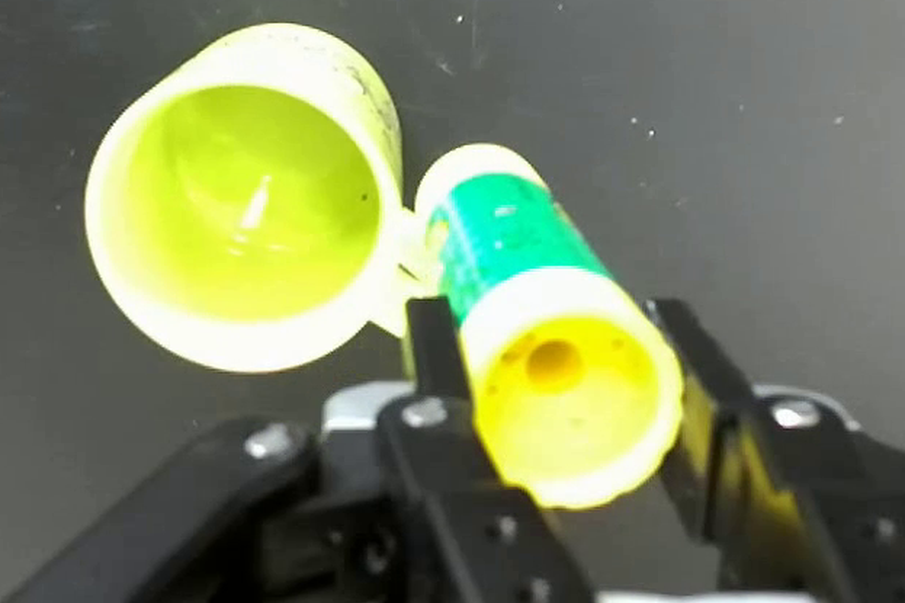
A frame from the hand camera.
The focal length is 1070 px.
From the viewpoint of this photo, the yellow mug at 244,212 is fifteen inches away.
